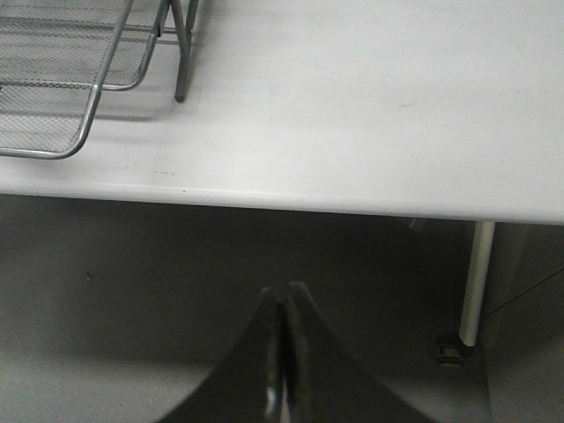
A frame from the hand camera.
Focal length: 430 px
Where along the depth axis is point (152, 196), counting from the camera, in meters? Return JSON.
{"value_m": 0.428}
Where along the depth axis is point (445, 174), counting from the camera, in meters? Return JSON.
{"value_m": 0.433}
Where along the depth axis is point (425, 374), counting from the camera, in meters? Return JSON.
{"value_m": 1.024}
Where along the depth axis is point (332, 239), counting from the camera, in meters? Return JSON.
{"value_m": 1.192}
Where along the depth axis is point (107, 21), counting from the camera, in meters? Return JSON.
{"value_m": 0.521}
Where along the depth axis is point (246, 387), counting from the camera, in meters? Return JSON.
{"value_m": 0.069}
